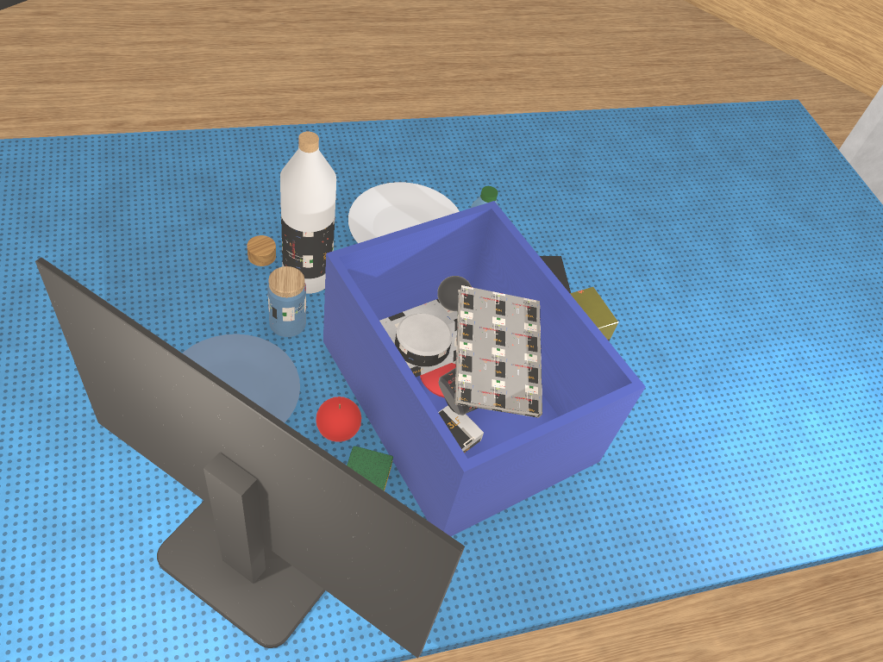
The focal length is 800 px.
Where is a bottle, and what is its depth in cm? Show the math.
Position in the image: (308, 211)
Edge pixels: (281, 212), (335, 212)
Span in the image = 335 - 281 = 54 px
True span ~ 8.5 cm
Distance = focal length * true span / span in the image = 800 * 8.5 / 54 = 125.9 cm
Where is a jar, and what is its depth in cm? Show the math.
Position in the image: (287, 302)
Edge pixels: (268, 301), (305, 301)
Span in the image = 305 - 268 = 37 px
True span ~ 5.9 cm
Distance = focal length * true span / span in the image = 800 * 5.9 / 37 = 127.6 cm
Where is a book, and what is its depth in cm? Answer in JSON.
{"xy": [498, 352], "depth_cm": 114.6}
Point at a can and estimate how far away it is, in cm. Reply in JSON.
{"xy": [423, 340], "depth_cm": 118.8}
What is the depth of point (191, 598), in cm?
106.6
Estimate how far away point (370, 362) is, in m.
1.169
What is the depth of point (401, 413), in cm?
112.4
